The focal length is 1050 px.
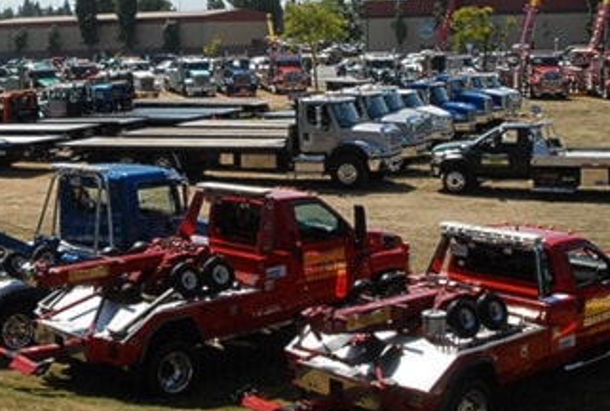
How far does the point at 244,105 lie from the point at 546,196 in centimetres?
1712

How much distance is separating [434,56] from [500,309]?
156 ft

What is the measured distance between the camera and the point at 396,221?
22205 millimetres

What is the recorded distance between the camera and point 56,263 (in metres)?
13.1

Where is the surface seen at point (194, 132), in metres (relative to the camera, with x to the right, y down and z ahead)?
(-3.21, -2.13, 30.31)

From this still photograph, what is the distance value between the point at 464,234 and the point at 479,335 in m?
1.52

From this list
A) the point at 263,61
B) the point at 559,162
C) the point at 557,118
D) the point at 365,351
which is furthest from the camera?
the point at 263,61

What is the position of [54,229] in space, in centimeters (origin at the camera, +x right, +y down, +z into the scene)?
(-346, 33, 1432)

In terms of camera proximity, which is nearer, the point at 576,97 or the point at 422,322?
the point at 422,322

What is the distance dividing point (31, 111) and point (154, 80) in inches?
961

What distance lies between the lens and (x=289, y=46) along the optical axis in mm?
74238

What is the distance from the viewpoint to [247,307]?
1182 cm

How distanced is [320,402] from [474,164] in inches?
644

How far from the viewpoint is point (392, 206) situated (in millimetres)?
24294

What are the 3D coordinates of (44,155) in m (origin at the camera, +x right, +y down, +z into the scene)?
(-8.24, -1.57, 32.65)

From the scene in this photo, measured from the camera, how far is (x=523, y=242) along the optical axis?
444 inches

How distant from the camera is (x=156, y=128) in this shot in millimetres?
33264

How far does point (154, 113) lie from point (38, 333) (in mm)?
26110

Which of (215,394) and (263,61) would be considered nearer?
(215,394)

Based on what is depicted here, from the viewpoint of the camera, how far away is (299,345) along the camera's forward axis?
10.4 meters

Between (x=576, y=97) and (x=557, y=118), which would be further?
(x=576, y=97)

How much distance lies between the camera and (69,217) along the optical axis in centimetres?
1411

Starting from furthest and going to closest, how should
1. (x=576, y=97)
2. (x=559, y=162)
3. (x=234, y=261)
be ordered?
(x=576, y=97) > (x=559, y=162) > (x=234, y=261)
